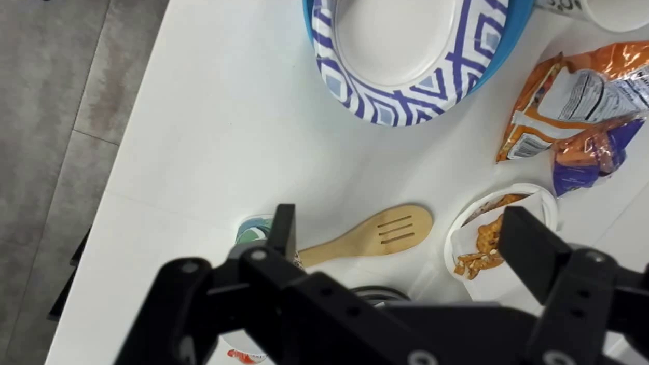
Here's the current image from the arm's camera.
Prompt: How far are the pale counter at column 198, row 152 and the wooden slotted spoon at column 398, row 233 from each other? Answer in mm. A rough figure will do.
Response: 235 mm

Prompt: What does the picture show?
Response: A black robot gripper is over a white table with a slotted wooden utensil, patterned paper plates or bowls, snack packaging and a white dish of brown food.

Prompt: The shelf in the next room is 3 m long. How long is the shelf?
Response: The shelf is 3 m long.

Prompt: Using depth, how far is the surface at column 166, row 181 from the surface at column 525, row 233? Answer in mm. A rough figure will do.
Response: 312 mm

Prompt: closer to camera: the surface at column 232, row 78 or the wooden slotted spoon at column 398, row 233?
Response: The surface at column 232, row 78

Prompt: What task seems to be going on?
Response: The gripper seems to be reaching over the table, perhaps to pick up the wooden utensil.

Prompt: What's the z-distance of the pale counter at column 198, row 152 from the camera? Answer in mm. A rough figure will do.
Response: 353 mm

